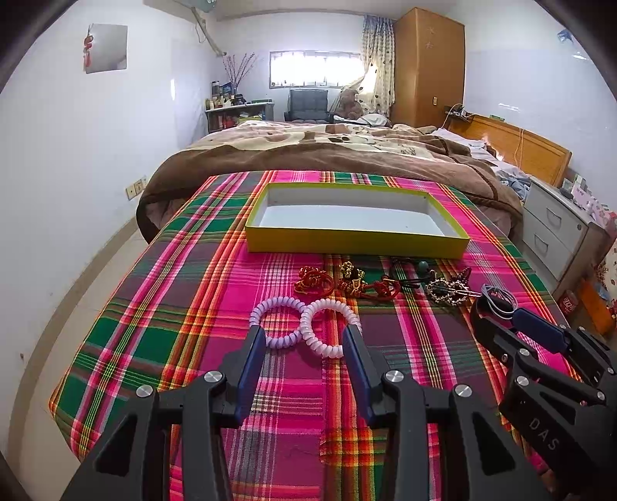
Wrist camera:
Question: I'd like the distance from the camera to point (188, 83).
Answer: Point (188, 83) has a depth from the camera of 160.4 centimetres.

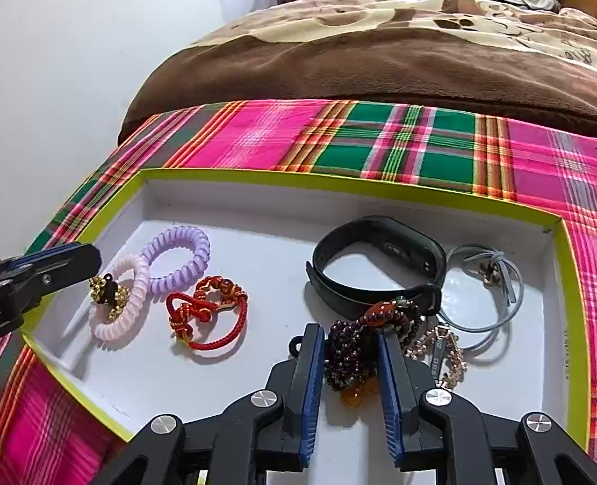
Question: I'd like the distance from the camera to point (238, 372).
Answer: Point (238, 372) has a depth from the camera of 14.2 centimetres.

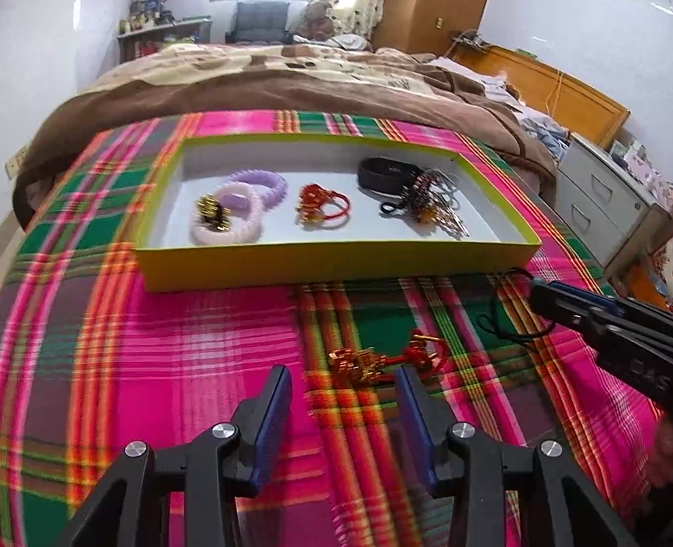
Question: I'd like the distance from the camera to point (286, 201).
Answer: Point (286, 201) has a depth from the camera of 23.0 centimetres.

